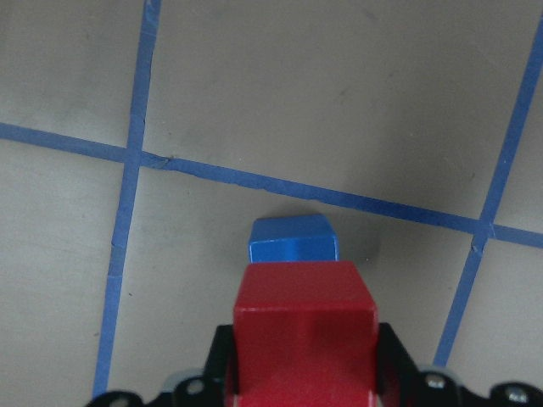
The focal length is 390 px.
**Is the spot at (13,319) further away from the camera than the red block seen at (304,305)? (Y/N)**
Y

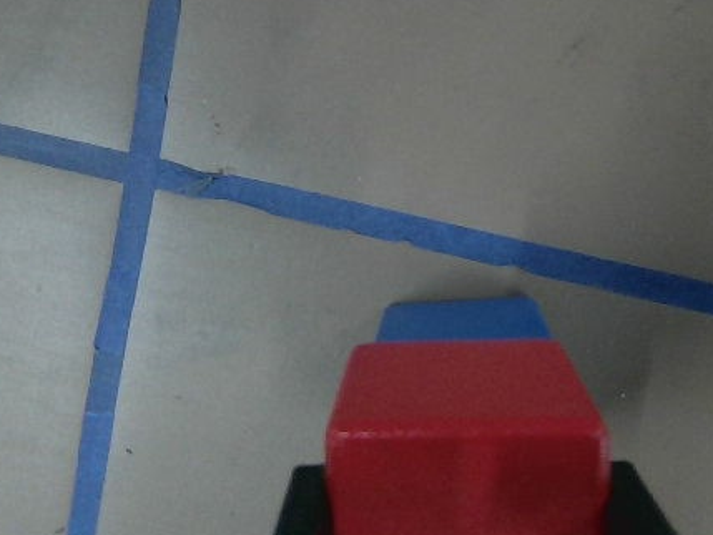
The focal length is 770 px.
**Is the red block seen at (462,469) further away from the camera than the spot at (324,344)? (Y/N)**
N

